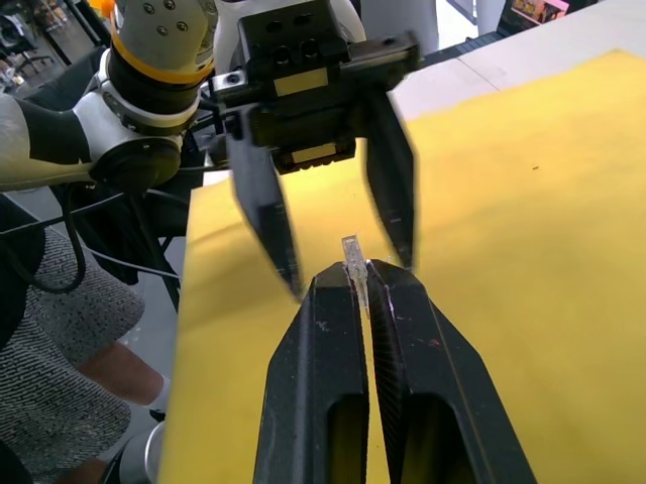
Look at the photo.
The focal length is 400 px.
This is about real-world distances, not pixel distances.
The distance of the spot at pixel (277, 381) from the spot at pixel (391, 117) is about 11.7 centimetres.
The distance between the camera and the spot at pixel (344, 305) comes out to 7.3 centimetres.
In terms of distance to the camera, between the spot at pixel (17, 345) and the spot at pixel (411, 317) the larger belongs to the spot at pixel (17, 345).
The spot at pixel (391, 117) appears at a camera distance of 15.2 centimetres.
